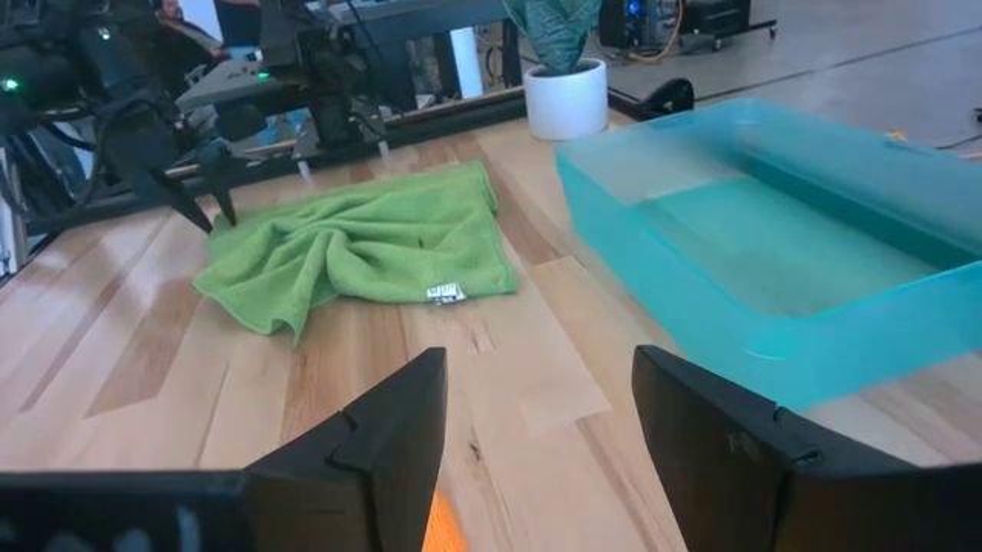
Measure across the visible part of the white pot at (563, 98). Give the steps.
Actual span ≈ 9.6 cm
Edges: (526, 107), (606, 94)
Span in the image = √((606 − 526)² + (107 − 94)²) = 81 px
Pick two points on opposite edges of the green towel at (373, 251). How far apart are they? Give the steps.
Actual span ≈ 24.5 cm
Edges: (201, 291), (496, 223)
Span in the image = √((496 − 201)² + (291 − 223)²) = 303 px
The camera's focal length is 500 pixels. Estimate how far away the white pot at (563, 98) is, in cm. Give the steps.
Depth = focal length × actual span / span in the image = 500 × 9.6 / 81 = 59.3 cm
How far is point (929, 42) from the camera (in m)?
3.569
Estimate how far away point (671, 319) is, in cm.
28.4
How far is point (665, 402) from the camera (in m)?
0.090
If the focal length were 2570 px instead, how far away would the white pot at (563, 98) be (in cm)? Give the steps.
Depth = focal length × actual span / span in the image = 2570 × 9.6 / 81 = 304.6 cm
